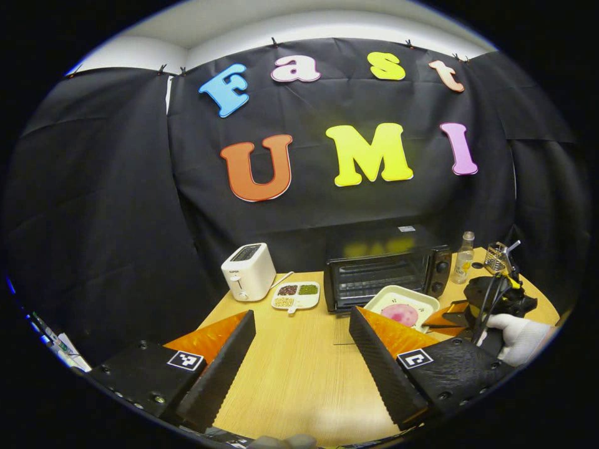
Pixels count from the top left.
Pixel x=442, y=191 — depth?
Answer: Depth: 68.0 centimetres.
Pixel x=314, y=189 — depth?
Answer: Depth: 76.7 centimetres.
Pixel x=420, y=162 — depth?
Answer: Depth: 67.4 centimetres.
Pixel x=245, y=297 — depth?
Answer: Depth: 58.0 centimetres.
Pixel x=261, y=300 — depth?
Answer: Depth: 60.3 centimetres.
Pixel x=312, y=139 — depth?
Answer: Depth: 72.5 centimetres.
